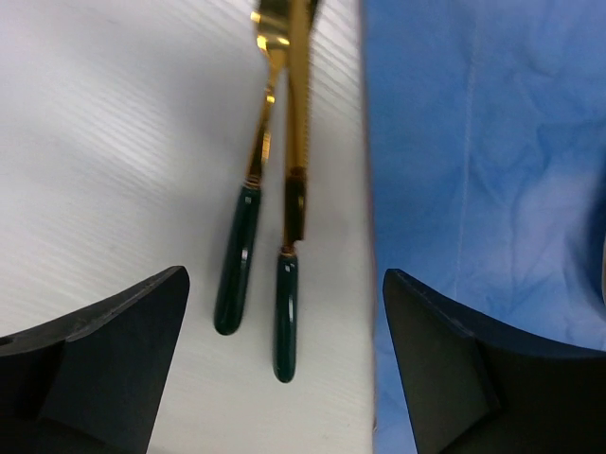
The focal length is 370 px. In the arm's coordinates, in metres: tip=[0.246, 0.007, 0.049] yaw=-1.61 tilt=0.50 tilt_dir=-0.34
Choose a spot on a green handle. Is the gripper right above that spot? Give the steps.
Green handle: pixel (239, 255)
Where the gripper would land: (276, 238)
Offset right in the image ≈ -0.019 m
Offset up in the image ≈ -0.005 m
Image right, in the arm's axes = (cos(yaw), sin(yaw)) = (cos(-1.61), sin(-1.61)) = (-0.039, -0.999)
Image up, in the arm's axes = (-sin(yaw), cos(yaw)) = (0.999, -0.039)
Move = offset right * image right + offset up * image up = -0.019 * (-0.039, -0.999) + (-0.005) * (0.999, -0.039) = (-0.004, 0.019) m
Goal = tip + move = (0.246, 0.007) + (-0.004, 0.019) = (0.242, 0.026) m
Distance to move = sqrt((-0.004)^2 + 0.019^2) = 0.019 m
Lined up (within 0.02 m)? 0.019 < 0.02, so yes
